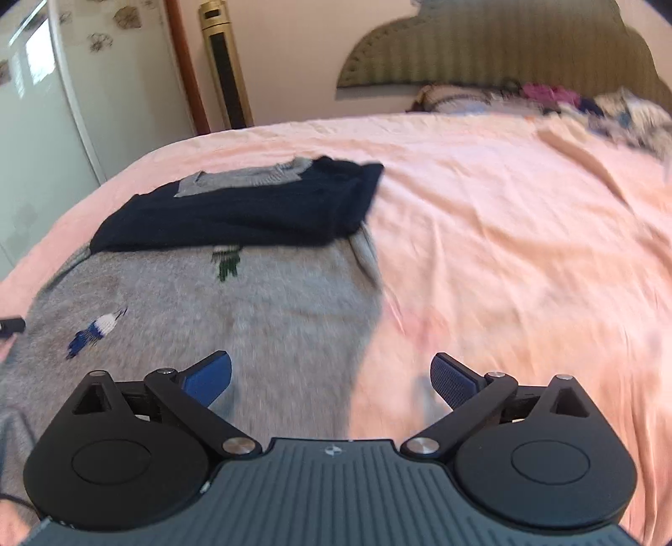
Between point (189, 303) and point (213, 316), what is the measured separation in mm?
33

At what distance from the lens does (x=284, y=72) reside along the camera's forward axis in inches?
47.91

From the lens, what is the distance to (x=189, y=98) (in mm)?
1334

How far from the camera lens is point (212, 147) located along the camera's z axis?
2.003 feet

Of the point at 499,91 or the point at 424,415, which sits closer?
the point at 424,415

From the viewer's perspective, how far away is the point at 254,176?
1.397ft

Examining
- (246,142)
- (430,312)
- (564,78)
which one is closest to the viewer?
(430,312)

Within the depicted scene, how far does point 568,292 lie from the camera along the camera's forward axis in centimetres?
18.4

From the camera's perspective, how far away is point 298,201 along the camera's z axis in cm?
30.7

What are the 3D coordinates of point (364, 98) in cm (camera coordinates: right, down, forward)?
(14.2, -86.2, 127.0)

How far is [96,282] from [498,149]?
0.578m

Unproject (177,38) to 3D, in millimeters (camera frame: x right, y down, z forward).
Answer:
(-811, -1269, 1085)

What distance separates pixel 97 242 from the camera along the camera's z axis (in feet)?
1.105

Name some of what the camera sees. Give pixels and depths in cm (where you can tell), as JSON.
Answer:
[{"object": "pale wardrobe", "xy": [38, 113]}, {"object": "navy garment", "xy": [251, 206], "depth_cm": 31.6}, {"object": "pink bedsheet", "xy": [504, 219], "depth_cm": 25.8}, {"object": "grey sweater", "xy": [219, 306], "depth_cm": 23.1}]

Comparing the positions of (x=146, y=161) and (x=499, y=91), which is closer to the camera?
(x=146, y=161)

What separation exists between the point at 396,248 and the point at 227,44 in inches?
52.01

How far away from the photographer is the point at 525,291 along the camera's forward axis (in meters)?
0.192

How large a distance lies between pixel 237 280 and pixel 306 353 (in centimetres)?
10.0
